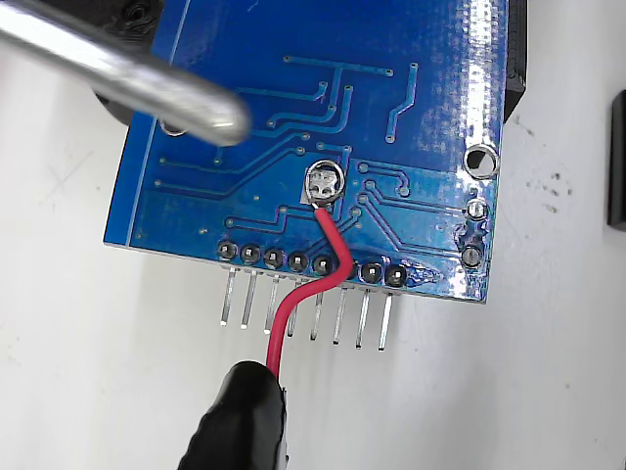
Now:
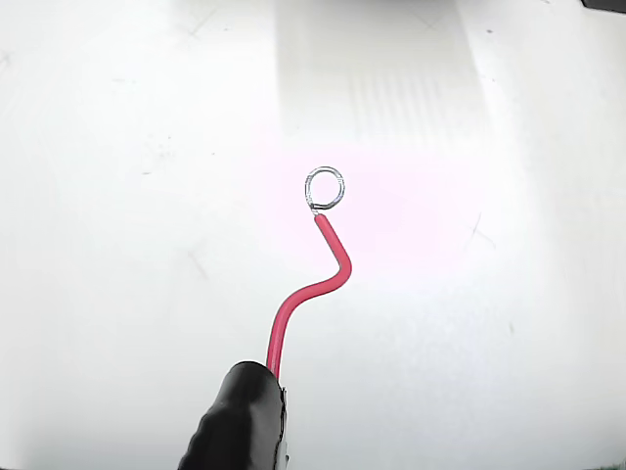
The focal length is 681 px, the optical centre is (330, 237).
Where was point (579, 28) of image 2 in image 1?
[577, 258]
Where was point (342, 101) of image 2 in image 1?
[203, 340]
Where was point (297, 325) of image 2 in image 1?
out of view
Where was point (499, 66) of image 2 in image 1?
[429, 318]
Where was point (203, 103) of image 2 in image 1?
[52, 299]
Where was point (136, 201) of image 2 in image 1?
out of view
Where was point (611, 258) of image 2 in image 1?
out of view
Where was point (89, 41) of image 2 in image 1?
out of view
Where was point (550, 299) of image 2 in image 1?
out of view
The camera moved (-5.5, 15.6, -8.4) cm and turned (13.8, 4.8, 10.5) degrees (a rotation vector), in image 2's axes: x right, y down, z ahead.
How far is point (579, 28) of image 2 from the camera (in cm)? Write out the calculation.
Same point in image 1: (577, 258)
Lens distortion: too large to triangulate
Estimated depth ≈ 31.1 cm
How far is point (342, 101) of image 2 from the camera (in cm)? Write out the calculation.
Same point in image 1: (203, 340)
Lens distortion: small
Without the rotation = (203, 340) rotated by (-13.8, -4.8, -10.5) degrees = (170, 551)
Disparity in y = 551 − 101 = 450 px
Pixels from centre = 551 − 237 = 314 px
Depth = (focal length × move down − pixels from centre × move ahead) / disparity = (681 × 15.6 − 314 × (-8.4)) / 450 = (10623.6 − (-2637.6)) / 450 = 13261.2 / 450 = 29.5 cm
